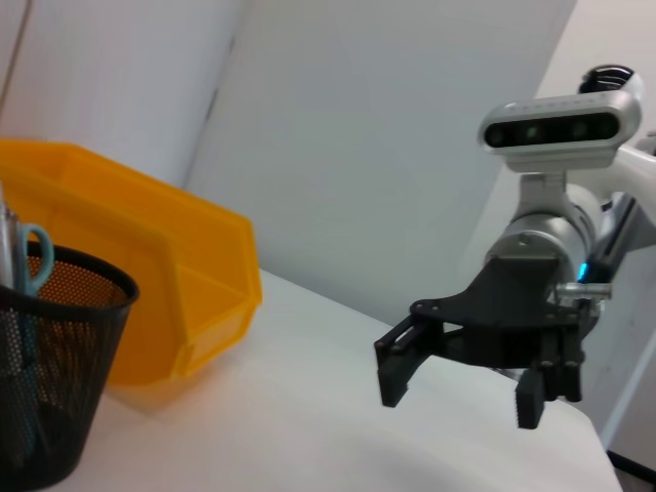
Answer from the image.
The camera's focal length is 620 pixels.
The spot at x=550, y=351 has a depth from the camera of 35.5cm.
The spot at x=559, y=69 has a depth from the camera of 242.0cm.
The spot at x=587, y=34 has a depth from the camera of 237.8cm.
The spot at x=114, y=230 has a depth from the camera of 40.4cm.
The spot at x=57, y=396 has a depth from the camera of 30.4cm.
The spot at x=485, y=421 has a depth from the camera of 62.0cm.
